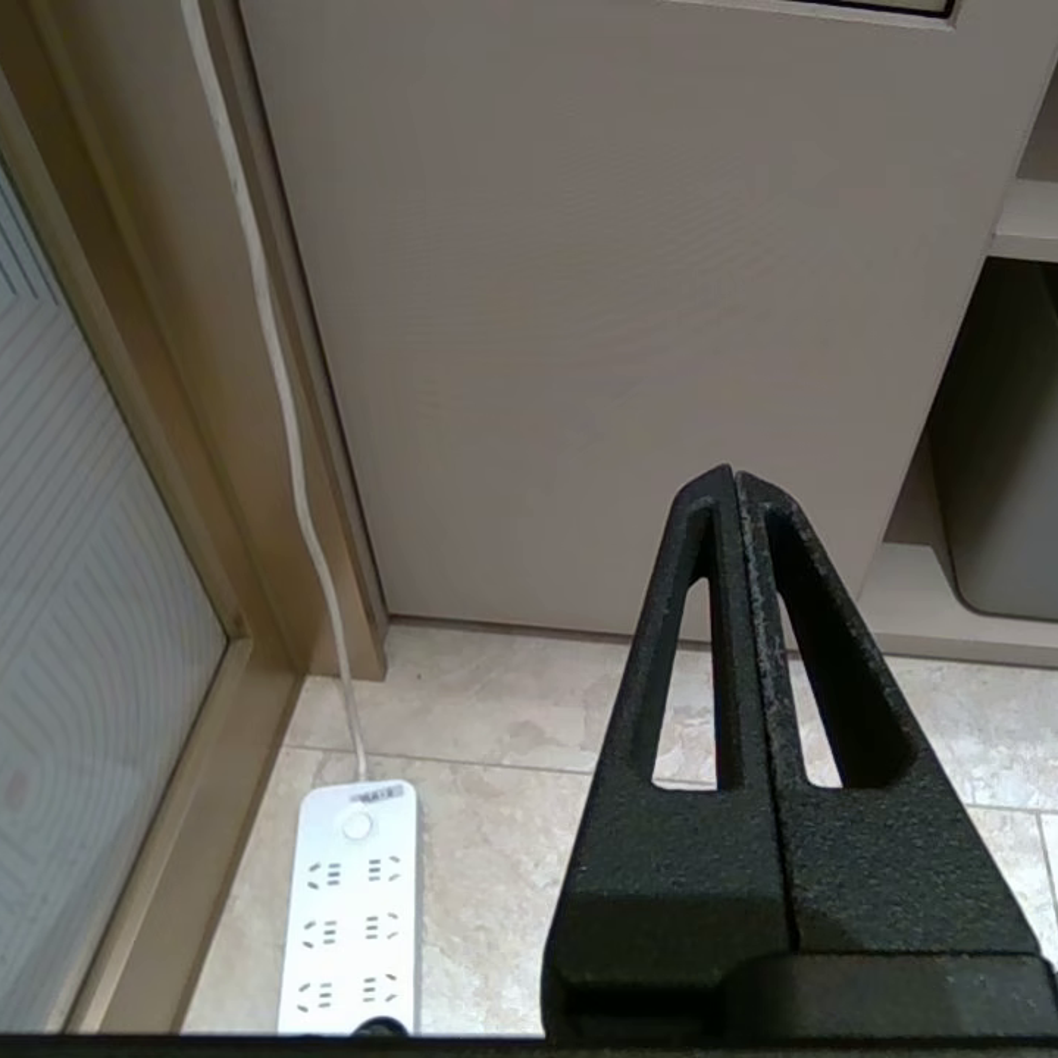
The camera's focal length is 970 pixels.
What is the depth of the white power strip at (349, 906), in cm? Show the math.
Physical size ≈ 9.9 cm
Edges: (289, 905), (420, 909)
Apparent size = √((420 − 289)² + (909 − 905)²) = 131 px
Depth = focal length × physical size ÷ apparent size = 970 × 9.9 ÷ 131 = 73.3 cm
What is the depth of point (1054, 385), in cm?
69.7
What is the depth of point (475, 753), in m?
0.830
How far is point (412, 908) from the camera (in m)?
0.715
